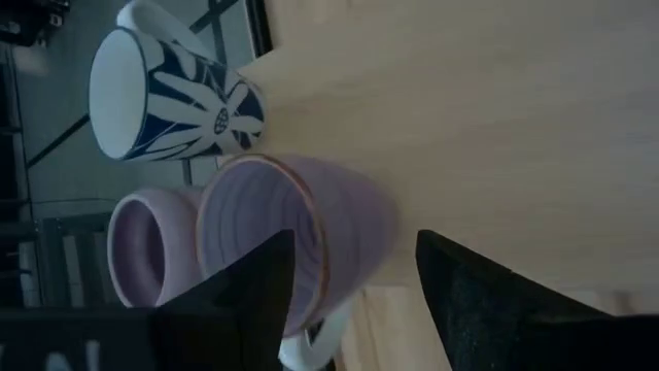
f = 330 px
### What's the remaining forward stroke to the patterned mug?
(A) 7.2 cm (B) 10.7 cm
B

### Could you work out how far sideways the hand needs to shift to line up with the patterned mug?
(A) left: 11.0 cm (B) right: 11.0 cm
A

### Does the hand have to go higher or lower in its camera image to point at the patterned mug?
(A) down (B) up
B

